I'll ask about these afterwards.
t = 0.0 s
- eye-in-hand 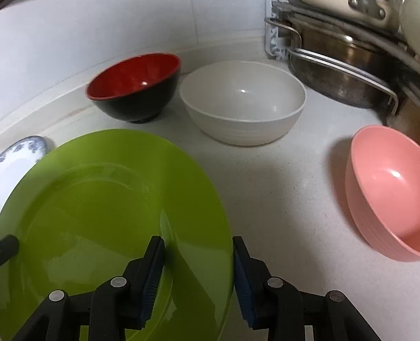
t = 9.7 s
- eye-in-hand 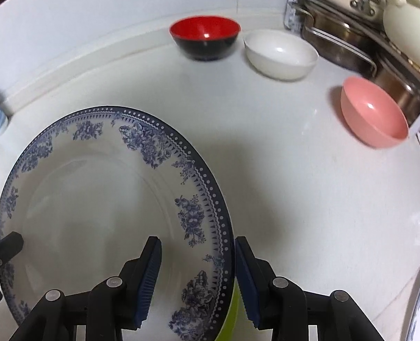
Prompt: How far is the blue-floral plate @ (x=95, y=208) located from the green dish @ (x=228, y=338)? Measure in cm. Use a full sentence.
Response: The distance of the blue-floral plate @ (x=95, y=208) from the green dish @ (x=228, y=338) is about 15.5 centimeters.

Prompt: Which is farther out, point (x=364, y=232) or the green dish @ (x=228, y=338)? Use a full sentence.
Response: Of point (x=364, y=232) and the green dish @ (x=228, y=338), the one with the larger depth is point (x=364, y=232).

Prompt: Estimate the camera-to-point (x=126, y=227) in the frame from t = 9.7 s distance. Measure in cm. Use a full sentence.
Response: The camera sees point (x=126, y=227) in the frame from t = 9.7 s at a depth of 14.0 centimeters.

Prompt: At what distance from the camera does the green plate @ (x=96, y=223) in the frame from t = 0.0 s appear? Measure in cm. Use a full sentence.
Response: In camera coordinates, the green plate @ (x=96, y=223) in the frame from t = 0.0 s has a depth of 13.0 centimeters.

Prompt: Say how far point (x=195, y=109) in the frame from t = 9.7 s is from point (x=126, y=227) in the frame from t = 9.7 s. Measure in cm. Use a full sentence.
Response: The straight-line distance between point (x=195, y=109) in the frame from t = 9.7 s and point (x=126, y=227) in the frame from t = 9.7 s is 18.2 centimeters.

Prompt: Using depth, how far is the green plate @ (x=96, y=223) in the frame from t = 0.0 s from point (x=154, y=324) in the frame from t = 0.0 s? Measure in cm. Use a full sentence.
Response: The distance separating the green plate @ (x=96, y=223) in the frame from t = 0.0 s and point (x=154, y=324) in the frame from t = 0.0 s is roughly 8.1 centimeters.

